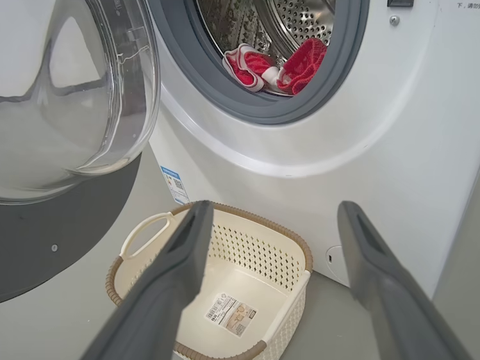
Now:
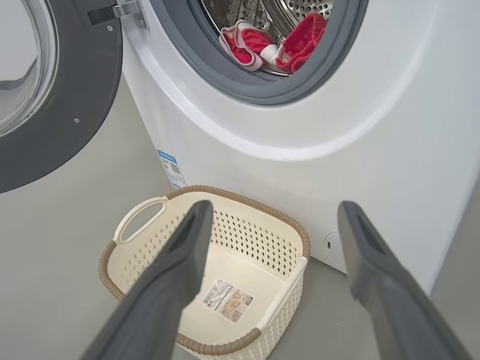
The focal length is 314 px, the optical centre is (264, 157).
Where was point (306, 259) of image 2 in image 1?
[309, 273]
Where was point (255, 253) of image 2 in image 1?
[258, 267]
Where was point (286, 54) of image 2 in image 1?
[287, 75]
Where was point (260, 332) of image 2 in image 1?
[265, 345]
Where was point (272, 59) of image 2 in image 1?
[273, 81]
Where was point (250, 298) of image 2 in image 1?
[253, 311]
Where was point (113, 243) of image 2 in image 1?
[119, 258]
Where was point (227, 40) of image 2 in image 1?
[230, 63]
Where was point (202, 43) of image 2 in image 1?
[205, 65]
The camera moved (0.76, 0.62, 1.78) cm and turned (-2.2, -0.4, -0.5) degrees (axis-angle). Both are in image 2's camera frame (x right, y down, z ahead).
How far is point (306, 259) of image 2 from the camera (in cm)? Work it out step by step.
Same point in image 1: (309, 273)
Lens distortion: small
With the camera's turn undone = (309, 273) rotated by (2.2, 0.4, 0.5) degrees = (310, 260)
Shift in x = 310 - 306 = 4 px, too small to triangulate
Estimated depth ≈ 39.4 cm
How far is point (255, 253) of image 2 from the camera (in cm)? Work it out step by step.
Same point in image 1: (258, 267)
Lens distortion: small
With the camera's turn undone = (258, 267) rotated by (2.2, 0.4, 0.5) degrees = (259, 254)
Shift in x = 259 - 255 = 4 px, too small to triangulate
Estimated depth ≈ 55.7 cm
